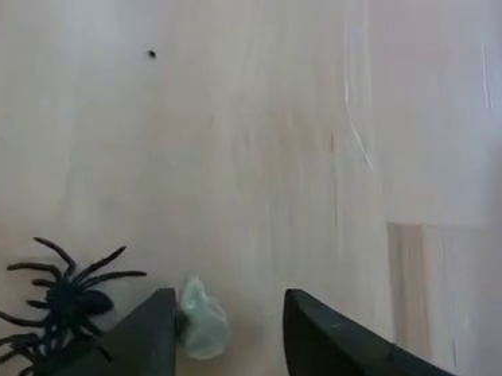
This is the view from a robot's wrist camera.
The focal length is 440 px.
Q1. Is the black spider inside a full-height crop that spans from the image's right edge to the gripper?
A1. No.

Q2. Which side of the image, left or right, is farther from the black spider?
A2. Right.

